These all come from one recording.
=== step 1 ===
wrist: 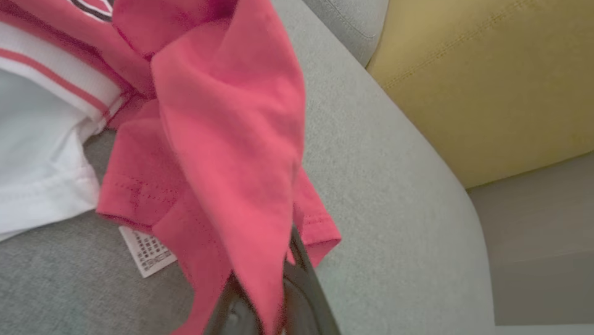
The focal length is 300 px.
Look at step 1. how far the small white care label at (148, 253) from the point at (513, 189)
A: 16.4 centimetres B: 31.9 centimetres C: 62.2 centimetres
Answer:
C: 62.2 centimetres
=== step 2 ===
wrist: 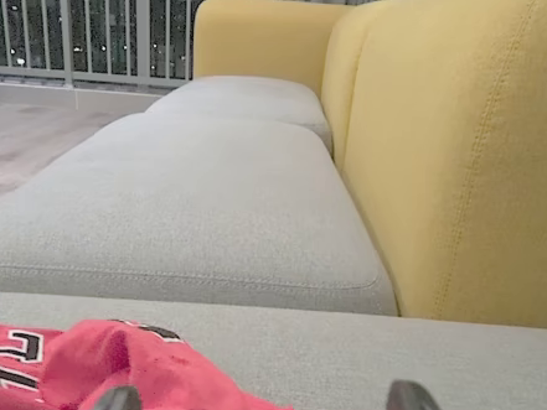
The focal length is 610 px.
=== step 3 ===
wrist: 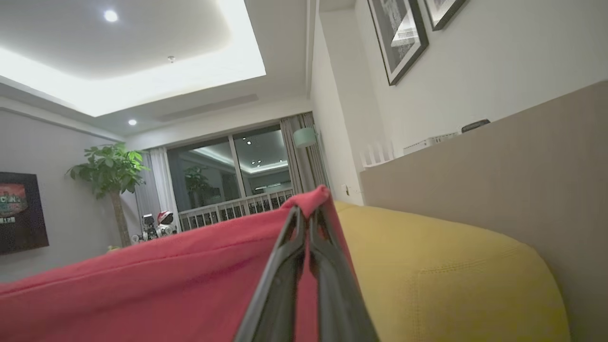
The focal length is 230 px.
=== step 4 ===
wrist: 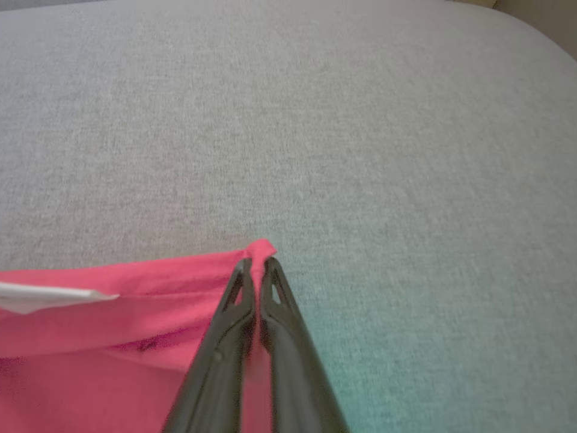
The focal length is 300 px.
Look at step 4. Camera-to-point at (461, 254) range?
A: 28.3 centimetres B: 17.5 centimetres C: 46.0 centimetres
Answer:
B: 17.5 centimetres
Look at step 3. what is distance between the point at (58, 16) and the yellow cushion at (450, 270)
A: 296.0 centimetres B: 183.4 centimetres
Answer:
A: 296.0 centimetres
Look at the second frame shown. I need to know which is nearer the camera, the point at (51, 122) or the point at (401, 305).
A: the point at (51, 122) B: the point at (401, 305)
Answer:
B: the point at (401, 305)
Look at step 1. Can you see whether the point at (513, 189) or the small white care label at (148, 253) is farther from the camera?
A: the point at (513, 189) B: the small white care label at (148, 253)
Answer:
A: the point at (513, 189)
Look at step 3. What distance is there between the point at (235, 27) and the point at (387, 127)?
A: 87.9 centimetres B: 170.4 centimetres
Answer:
B: 170.4 centimetres
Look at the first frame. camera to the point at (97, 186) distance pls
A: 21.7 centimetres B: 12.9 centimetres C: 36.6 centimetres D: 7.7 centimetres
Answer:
B: 12.9 centimetres
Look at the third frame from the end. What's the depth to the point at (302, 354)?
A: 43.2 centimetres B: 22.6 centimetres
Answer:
A: 43.2 centimetres
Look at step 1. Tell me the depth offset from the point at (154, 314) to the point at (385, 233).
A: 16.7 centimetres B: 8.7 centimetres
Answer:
A: 16.7 centimetres
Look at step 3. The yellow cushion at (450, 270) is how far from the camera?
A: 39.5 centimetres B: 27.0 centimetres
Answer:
A: 39.5 centimetres
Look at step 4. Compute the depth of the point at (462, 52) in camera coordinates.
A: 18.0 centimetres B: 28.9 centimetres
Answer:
B: 28.9 centimetres
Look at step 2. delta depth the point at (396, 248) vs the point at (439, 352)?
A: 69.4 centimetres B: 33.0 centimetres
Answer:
B: 33.0 centimetres
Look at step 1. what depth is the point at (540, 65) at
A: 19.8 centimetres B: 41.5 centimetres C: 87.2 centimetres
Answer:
B: 41.5 centimetres
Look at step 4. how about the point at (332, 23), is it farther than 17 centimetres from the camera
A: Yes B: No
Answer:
A: Yes
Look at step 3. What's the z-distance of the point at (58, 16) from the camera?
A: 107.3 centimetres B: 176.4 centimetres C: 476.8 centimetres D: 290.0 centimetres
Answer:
B: 176.4 centimetres
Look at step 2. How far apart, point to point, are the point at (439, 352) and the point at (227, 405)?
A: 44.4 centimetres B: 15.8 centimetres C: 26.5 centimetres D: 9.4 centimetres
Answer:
C: 26.5 centimetres
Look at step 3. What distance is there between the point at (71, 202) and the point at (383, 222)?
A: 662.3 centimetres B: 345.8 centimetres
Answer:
B: 345.8 centimetres
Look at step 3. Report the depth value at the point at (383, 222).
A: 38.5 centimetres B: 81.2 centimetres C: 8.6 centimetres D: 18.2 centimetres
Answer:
B: 81.2 centimetres
